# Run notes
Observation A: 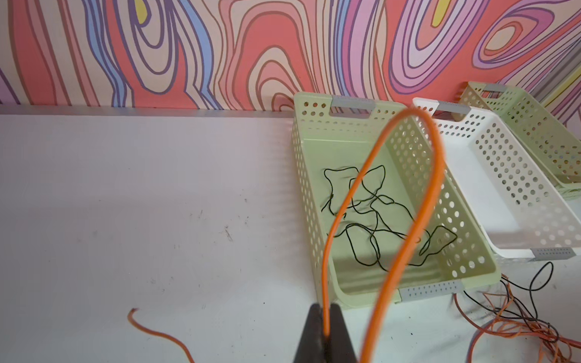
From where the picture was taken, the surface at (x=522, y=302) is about 33.9 centimetres away.
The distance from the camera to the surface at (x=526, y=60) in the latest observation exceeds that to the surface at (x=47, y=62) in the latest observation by 16.9 centimetres.
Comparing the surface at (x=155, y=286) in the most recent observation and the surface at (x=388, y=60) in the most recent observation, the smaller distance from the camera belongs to the surface at (x=155, y=286) in the most recent observation.
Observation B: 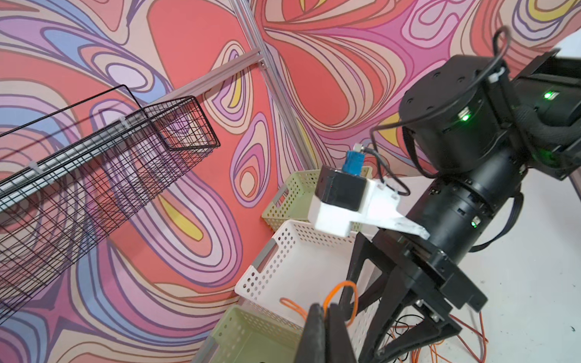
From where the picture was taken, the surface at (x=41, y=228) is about 44.2 centimetres away.
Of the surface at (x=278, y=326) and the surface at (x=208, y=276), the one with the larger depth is the surface at (x=208, y=276).
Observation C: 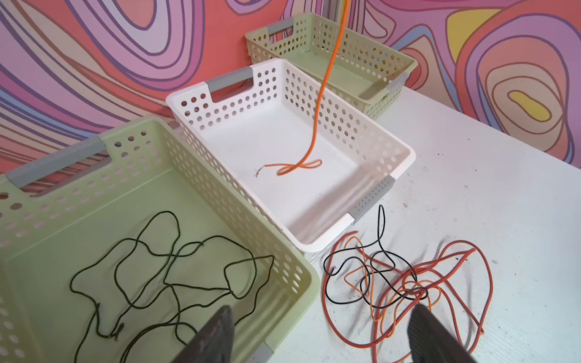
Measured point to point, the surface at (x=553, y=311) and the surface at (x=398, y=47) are 57.5 centimetres apart.
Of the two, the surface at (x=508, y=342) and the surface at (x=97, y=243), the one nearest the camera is the surface at (x=508, y=342).
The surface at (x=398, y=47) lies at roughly 60.8 centimetres from the camera.
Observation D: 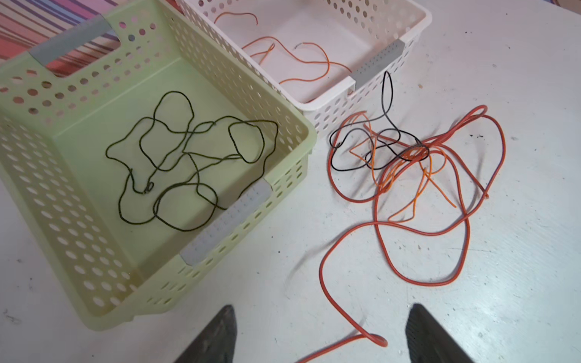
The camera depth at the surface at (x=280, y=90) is 25.1 centimetres.
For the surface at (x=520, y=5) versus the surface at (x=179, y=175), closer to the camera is the surface at (x=179, y=175).
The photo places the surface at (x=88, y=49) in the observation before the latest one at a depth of 36.5 centimetres.
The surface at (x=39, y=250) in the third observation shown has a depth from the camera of 32.5 centimetres.
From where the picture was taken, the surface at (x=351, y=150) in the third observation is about 41.8 centimetres away.
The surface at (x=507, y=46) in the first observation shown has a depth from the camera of 51.5 centimetres.
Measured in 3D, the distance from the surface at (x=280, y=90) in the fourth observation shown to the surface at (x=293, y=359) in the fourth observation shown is 23.4 centimetres.
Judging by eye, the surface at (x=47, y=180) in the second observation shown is 40.9 centimetres from the camera.
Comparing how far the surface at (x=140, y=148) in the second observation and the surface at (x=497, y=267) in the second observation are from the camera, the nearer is the surface at (x=497, y=267) in the second observation.
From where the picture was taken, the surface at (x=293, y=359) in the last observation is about 23.3 centimetres away.
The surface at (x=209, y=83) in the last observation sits 37.3 centimetres from the camera.
